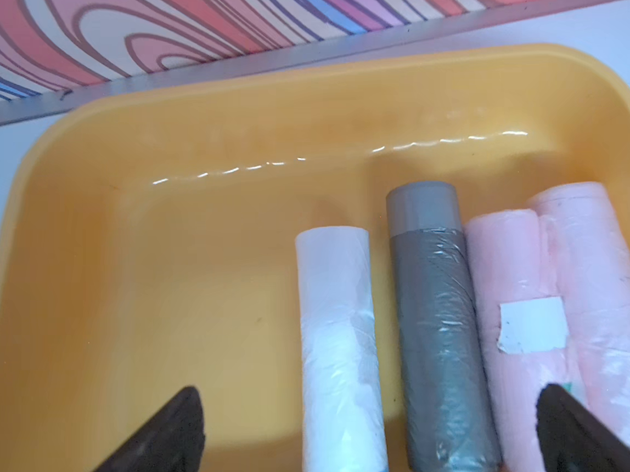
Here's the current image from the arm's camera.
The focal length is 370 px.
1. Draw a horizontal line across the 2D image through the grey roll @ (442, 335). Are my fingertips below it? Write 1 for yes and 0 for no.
1
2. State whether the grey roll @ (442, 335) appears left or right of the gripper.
right
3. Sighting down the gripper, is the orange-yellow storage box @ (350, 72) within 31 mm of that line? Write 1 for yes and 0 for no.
0
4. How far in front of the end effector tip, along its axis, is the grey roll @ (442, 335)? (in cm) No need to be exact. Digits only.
9
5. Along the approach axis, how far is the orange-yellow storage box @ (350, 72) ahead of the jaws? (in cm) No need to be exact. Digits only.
17
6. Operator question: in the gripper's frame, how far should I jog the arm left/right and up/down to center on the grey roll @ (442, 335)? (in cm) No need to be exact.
4 right, 6 down
